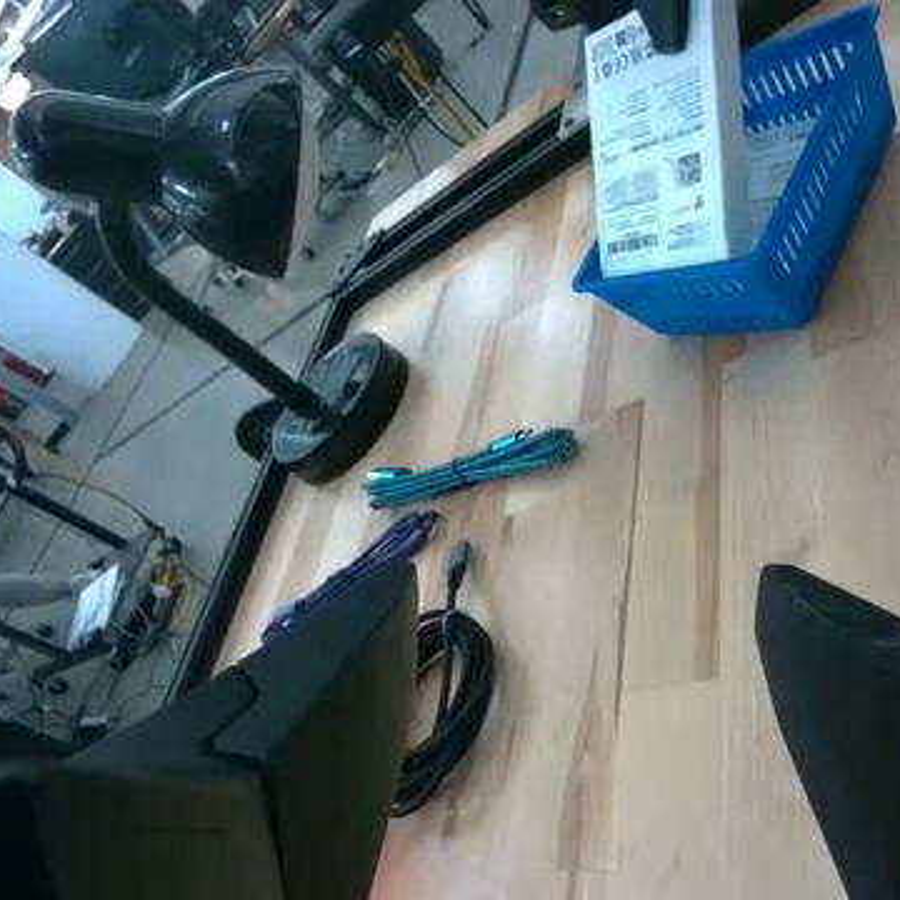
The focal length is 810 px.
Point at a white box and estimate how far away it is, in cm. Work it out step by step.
Location: (661, 126)
Endpoints: (662, 53), (679, 267)
Apparent span = √((679 - 662)² + (267 - 53)²) = 215 px
Real span ≈ 9.0 cm
Distance from the camera = focal length · real span / apparent span = 810 · 9.0 / 215 = 33.9 cm
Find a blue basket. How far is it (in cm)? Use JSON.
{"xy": [781, 246], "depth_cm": 32.8}
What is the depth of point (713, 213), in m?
0.334
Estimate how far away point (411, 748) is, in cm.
35.0
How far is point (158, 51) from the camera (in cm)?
364.8
